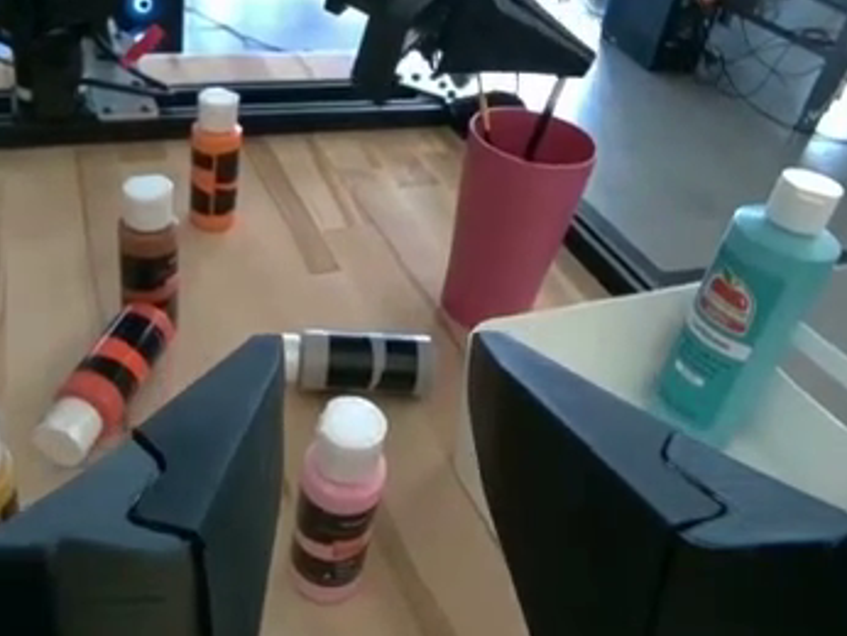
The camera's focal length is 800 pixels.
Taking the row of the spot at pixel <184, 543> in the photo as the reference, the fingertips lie above it.
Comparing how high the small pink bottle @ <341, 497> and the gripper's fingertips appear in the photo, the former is lower.
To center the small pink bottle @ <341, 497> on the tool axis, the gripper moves 0.002 metres left and 0.150 metres down.
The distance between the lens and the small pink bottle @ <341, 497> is 0.312 metres.
